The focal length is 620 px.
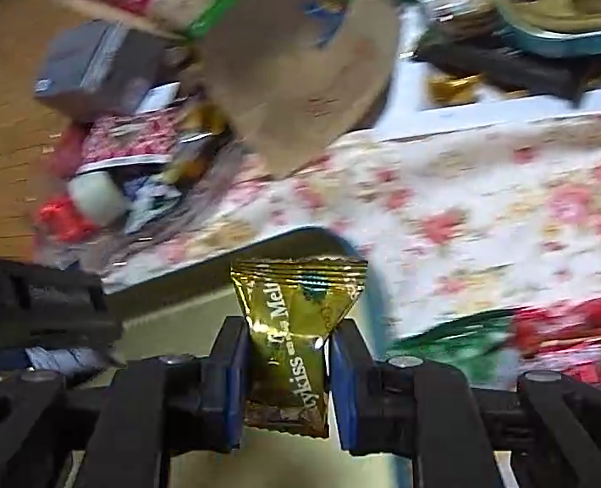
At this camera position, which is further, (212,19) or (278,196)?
(278,196)

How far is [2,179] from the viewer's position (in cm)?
136.3

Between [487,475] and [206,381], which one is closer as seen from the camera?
[487,475]

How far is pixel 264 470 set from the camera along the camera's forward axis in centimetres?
36.1

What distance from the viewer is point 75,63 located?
508 mm

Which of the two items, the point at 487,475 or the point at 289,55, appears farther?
the point at 289,55

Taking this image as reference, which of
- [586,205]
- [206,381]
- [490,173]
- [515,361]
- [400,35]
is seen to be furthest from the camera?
[400,35]

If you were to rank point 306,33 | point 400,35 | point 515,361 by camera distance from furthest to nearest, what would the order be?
point 400,35 → point 306,33 → point 515,361

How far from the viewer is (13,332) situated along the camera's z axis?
0.566ft

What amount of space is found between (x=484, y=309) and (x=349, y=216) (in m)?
0.117

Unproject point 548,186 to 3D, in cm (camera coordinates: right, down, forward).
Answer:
(15.1, -3.3, 36.4)

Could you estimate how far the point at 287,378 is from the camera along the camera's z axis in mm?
127

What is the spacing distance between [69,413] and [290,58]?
1.220 ft

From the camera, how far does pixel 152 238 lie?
47.2 centimetres

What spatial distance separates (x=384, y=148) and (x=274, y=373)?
31.4 centimetres

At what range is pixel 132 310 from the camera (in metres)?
0.461

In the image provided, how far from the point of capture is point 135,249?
1.573 ft

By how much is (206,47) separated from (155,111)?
0.114 meters

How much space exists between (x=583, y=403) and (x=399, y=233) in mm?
322

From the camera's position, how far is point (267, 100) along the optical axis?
43.4 centimetres

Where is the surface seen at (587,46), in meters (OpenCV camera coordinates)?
(0.175, -0.116, 0.342)

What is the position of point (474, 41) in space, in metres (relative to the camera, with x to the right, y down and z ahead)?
(0.121, -0.138, 0.409)

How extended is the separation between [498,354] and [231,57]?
0.261 m
